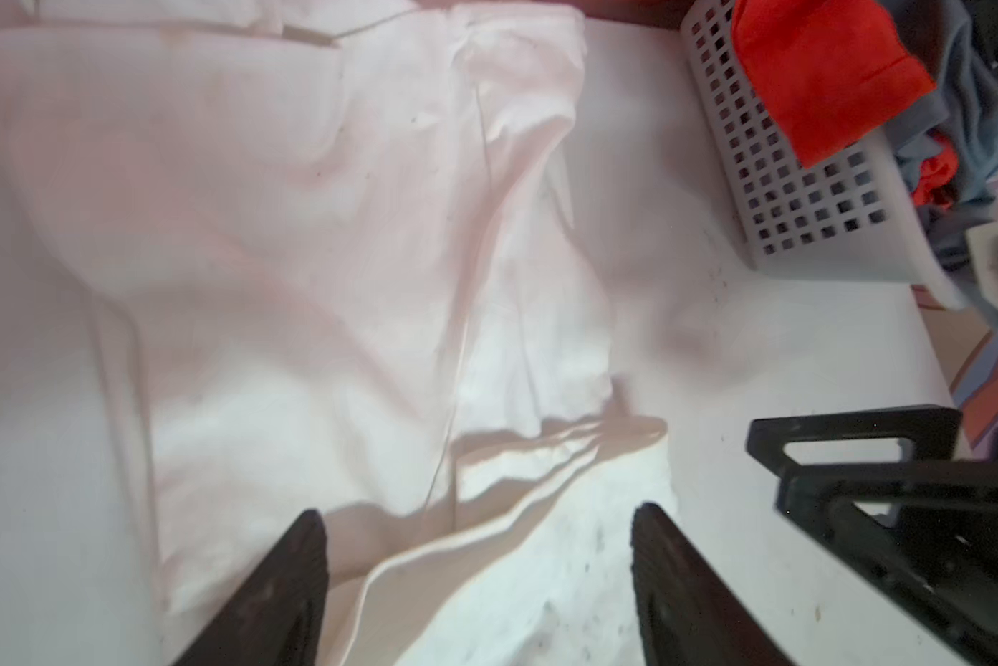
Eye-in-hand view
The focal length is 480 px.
If each half of the frame held a separate inventory, which half's inventory, right or left, would be missing the white perforated basket @ (830,221)? Return JSON.
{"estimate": "left"}

Should a person facing the camera turn left to look at the white perforated basket @ (830,221)? Return JSON.
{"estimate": "yes"}

